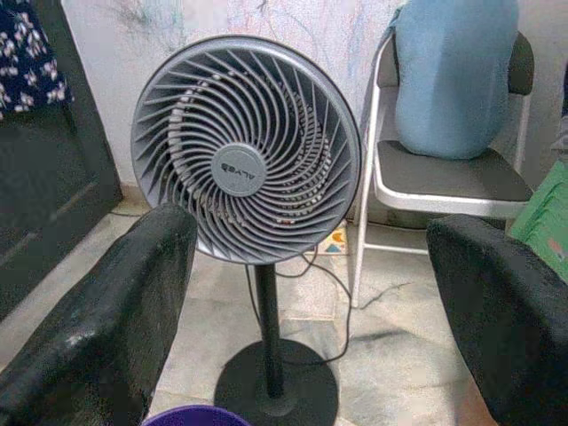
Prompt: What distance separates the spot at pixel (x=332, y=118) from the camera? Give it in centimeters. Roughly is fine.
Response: The camera is 37 cm from the spot at pixel (x=332, y=118).

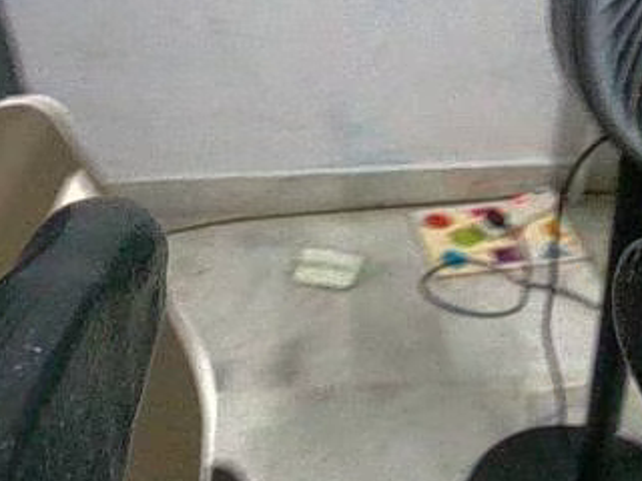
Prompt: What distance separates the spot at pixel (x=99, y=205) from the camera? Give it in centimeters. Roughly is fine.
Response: The camera is 9 cm from the spot at pixel (x=99, y=205).

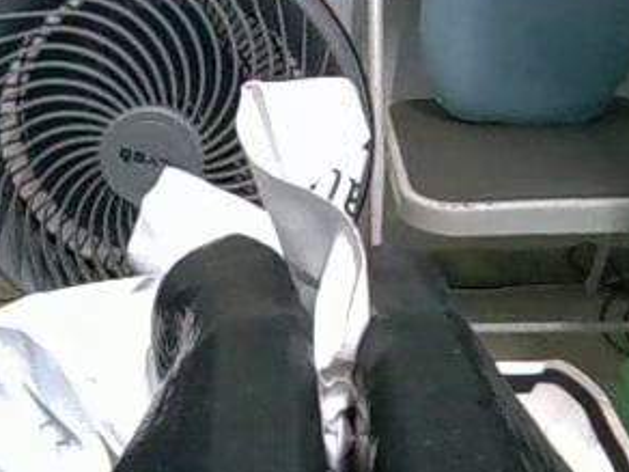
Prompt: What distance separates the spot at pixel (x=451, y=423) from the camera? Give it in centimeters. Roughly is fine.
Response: The camera is 7 cm from the spot at pixel (x=451, y=423).

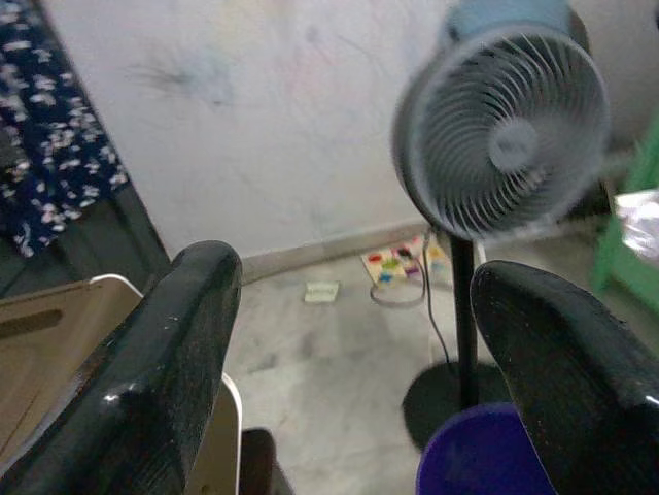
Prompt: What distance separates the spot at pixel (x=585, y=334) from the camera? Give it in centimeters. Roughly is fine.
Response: The camera is 7 cm from the spot at pixel (x=585, y=334).

